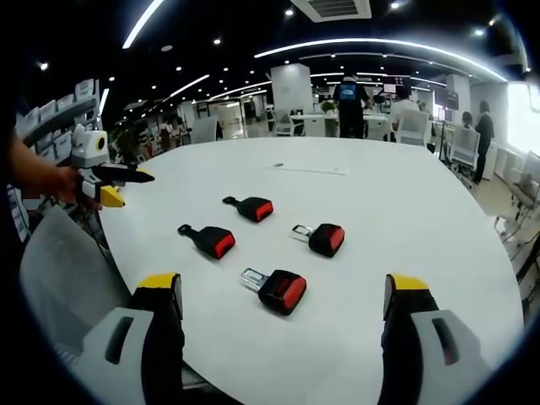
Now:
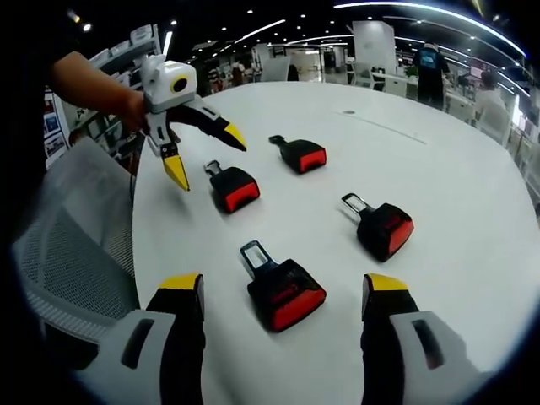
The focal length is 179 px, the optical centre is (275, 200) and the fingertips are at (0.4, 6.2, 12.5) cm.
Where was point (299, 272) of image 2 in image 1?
[285, 273]
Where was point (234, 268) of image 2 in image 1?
[239, 290]
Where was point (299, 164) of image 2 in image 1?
[256, 216]
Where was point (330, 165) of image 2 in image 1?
[276, 212]
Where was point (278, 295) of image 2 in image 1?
[279, 288]
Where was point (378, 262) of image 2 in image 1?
[328, 258]
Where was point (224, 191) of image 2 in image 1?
[211, 244]
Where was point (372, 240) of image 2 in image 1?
[319, 246]
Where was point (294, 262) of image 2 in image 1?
[279, 270]
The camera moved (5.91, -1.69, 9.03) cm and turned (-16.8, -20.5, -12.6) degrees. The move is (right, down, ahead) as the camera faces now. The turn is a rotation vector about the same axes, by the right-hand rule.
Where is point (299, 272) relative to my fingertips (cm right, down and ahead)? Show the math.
In image 1: (285, 273)
Lens distortion: small
Corrected for the turn = (285, 273) rotated by (16.8, 20.5, 12.6) degrees = (339, 227)
Parallax in y = 227 - 272 = -45 px
Pixels from centre = 227 - 200 = 27 px
Depth = (focal length * move down - pixels from centre * move ahead) / parallax = (179 * (-1.69) - 27 * 9.03) / (-45) = (-302.51 - 243.81) / (-45) = -546.32 / (-45) = 12.1 cm
Right of the camera ~ 1.7 cm
Down from the camera ~ 5.2 cm
Offset = (right, down, depth) - fingertips = (1.7, 5.2, 12.1) - (0.4, 6.2, 12.5) = (1.3, -1.0, -0.4) cm
Between the fingers? yes
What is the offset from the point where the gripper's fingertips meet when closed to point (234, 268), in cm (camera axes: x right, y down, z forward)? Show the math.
In image 1: (239, 290)
Lens distortion: too large to triangulate
Depth by eye ~ 16.7 cm
Right of the camera ~ -4.0 cm
Down from the camera ~ 6.8 cm
Offset = (right, down, depth) - fingertips = (-4.0, 6.8, 16.7) - (0.4, 6.2, 12.5) = (-4.4, 0.6, 4.2) cm
Between the fingers? no
